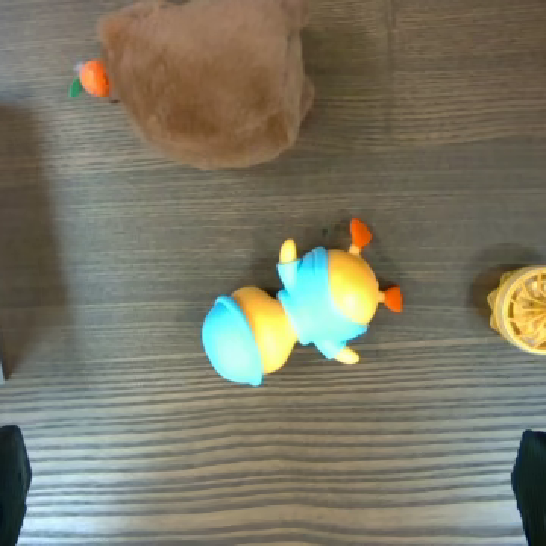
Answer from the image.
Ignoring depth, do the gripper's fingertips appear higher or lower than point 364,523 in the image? higher
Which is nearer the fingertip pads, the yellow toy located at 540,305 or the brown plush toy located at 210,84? brown plush toy
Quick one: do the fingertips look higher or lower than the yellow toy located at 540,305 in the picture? lower
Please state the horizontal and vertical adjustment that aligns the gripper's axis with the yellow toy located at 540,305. right by 5.9 inches; down by 2.4 inches
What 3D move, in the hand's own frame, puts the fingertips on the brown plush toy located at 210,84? left by 1.2 inches; up by 2.2 inches; forward by 6.3 inches
